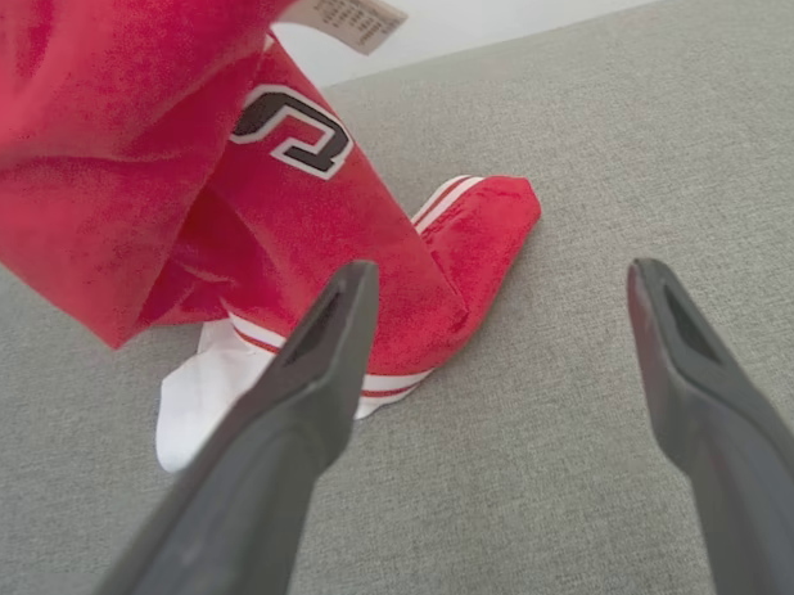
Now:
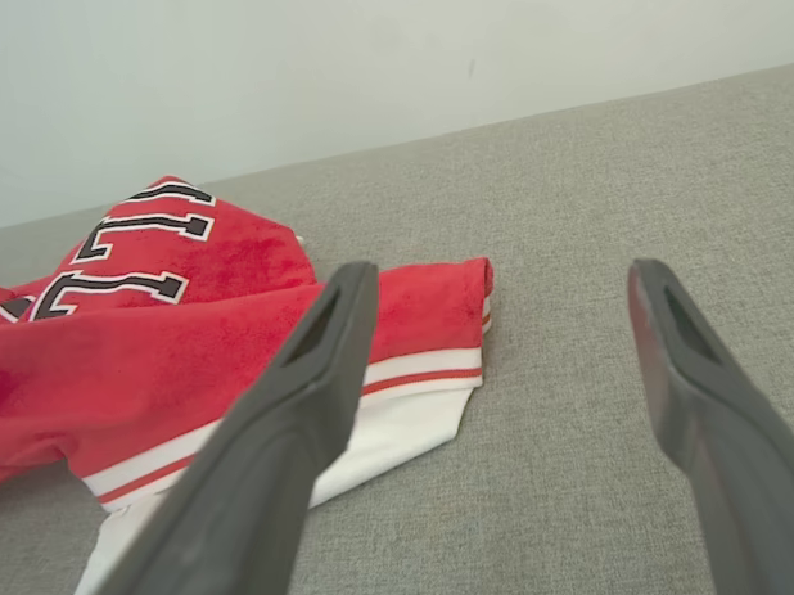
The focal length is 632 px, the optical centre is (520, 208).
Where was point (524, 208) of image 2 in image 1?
[392, 144]
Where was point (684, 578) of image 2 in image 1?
[529, 428]
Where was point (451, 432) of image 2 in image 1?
hidden
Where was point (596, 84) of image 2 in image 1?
[471, 35]
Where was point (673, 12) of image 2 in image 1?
out of view
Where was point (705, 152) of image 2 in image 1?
[559, 82]
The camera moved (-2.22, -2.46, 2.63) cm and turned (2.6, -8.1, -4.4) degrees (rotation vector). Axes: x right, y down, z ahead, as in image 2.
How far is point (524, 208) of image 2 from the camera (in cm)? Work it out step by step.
Match in image 1: (392, 144)
Lens distortion: small
With the camera's turn undone = (392, 144) rotated by (-2.6, 8.1, 4.4) degrees = (487, 168)
Disparity in y = 168 - 208 = -40 px
Pixels from centre = 168 - 208 = -40 px
Depth = (focal length · move down - pixels from centre · move ahead) / disparity = (632 · (-2.46) - (-40) · 2.63) / (-40) = (-1554.72 - (-105.2)) / (-40) = -1449.52 / (-40) = 36.2 cm
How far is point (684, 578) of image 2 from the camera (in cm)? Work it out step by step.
Match in image 1: (529, 428)
Lens distortion: small
With the camera's turn undone = (529, 428) rotated by (-2.6, 8.1, 4.4) degrees = (601, 467)
Disparity in y = 467 - 578 = -111 px
Pixels from centre = 467 - 208 = 259 px
Depth = (focal length · move down - pixels from centre · move ahead) / disparity = (632 · (-2.46) - 259 · 2.63) / (-111) = (-1554.72 - 681.17) / (-111) = -2235.89 / (-111) = 20.1 cm
